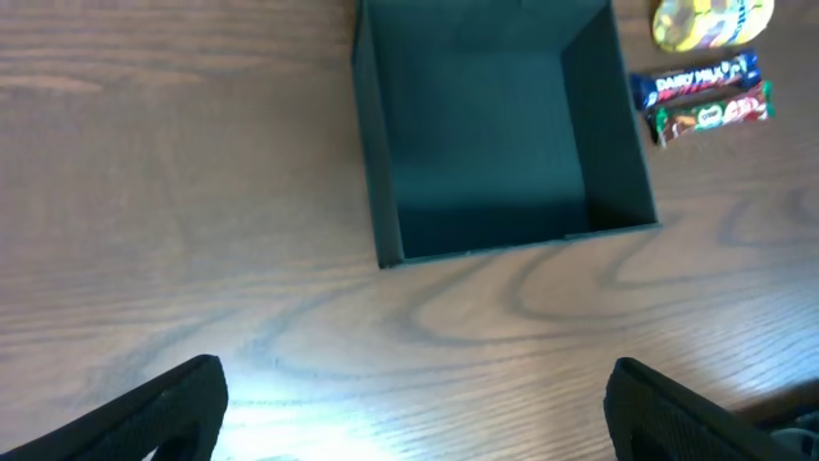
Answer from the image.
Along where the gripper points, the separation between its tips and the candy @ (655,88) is thirteen inches.
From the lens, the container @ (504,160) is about fourteen inches away.
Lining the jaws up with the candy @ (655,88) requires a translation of nine inches to the right and one inch up.
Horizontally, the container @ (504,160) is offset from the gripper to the right.
